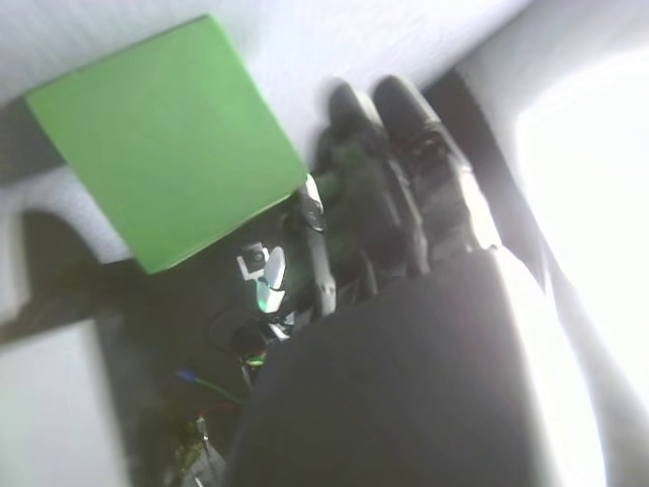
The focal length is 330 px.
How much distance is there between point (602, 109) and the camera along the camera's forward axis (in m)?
0.41

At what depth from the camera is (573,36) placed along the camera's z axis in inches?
14.77

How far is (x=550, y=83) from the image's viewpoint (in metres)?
0.44
